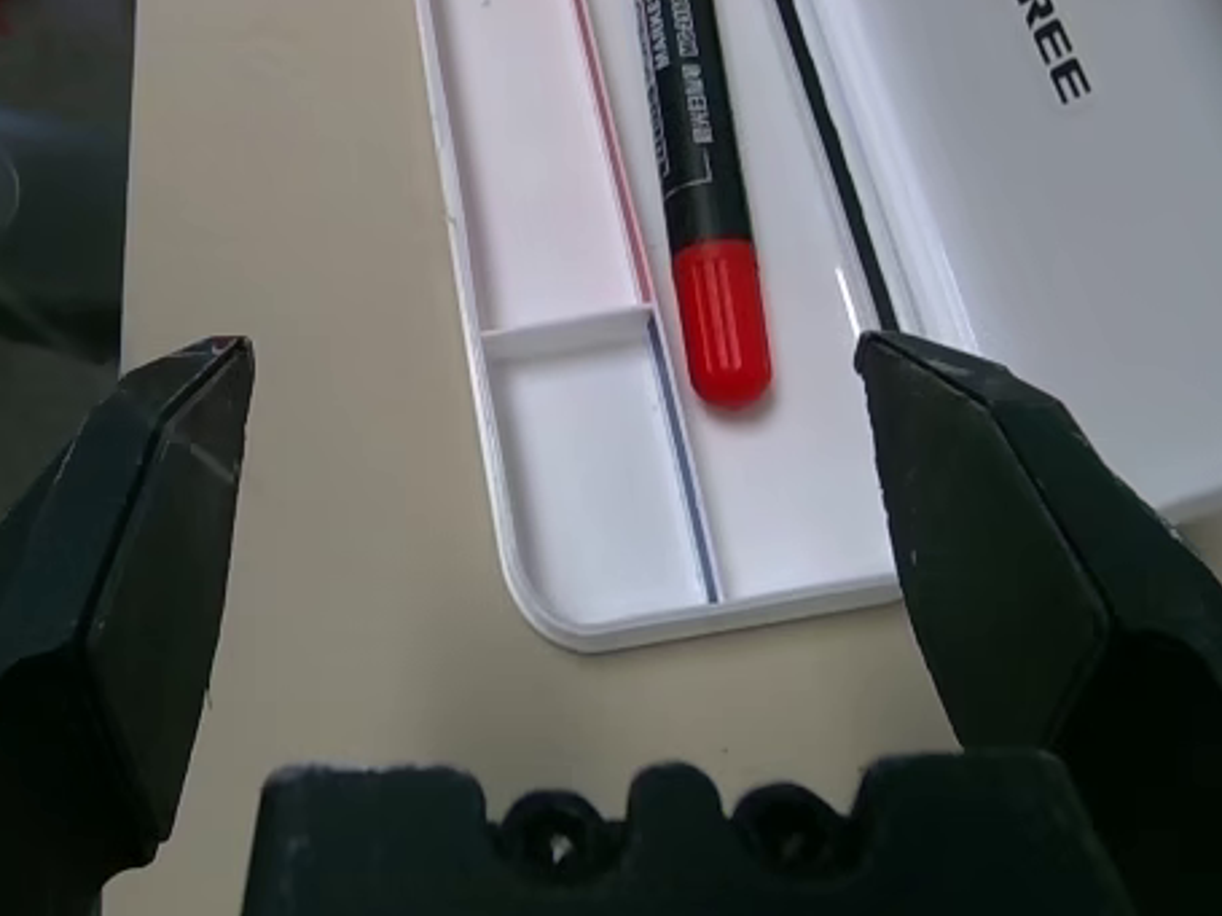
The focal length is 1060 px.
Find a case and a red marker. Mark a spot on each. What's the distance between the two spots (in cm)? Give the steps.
Case: pixel (1038, 25), depth ≈ 18.6 cm
Red marker: pixel (710, 226), depth ≈ 22.1 cm
Gap in the image plane ≈ 6.1 cm
Depth gap = 22.1 − 18.6 = 3.5 cm
Straight-line distance = √(gap in the image plane² + depth gap²) = √(6.1² + 3.5²) = 7.0 cm
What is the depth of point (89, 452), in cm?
9.2
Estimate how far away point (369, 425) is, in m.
0.226
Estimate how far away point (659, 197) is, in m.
0.237
